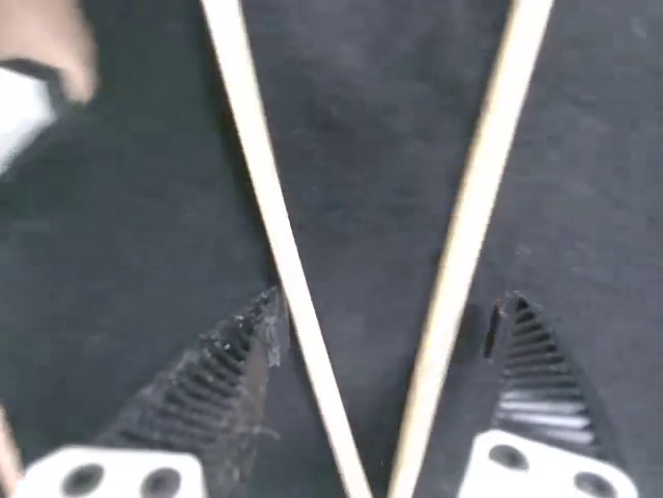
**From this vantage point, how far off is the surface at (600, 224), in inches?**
5.0 in from the camera.

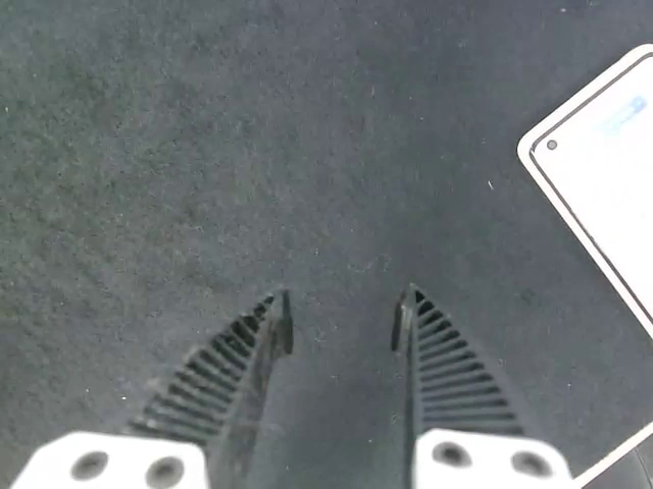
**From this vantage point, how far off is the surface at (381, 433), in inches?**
9.4 in from the camera.

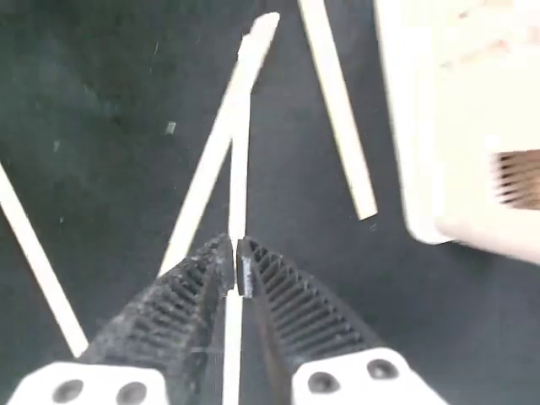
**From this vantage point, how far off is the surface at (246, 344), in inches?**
7.7 in from the camera.

